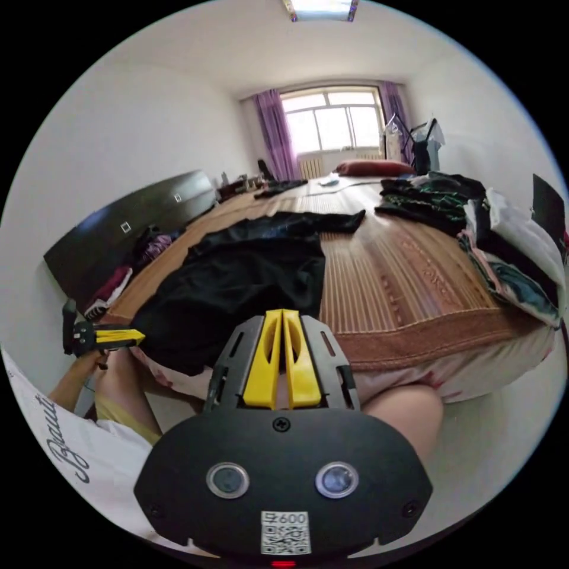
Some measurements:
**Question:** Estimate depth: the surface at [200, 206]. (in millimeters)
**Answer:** 2137

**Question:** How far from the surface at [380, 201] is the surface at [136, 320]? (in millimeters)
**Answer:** 1257

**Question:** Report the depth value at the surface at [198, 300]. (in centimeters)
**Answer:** 47.6

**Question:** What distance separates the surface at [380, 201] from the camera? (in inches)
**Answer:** 27.5

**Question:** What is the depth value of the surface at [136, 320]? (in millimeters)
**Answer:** 513

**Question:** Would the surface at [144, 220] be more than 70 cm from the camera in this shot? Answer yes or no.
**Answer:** Yes

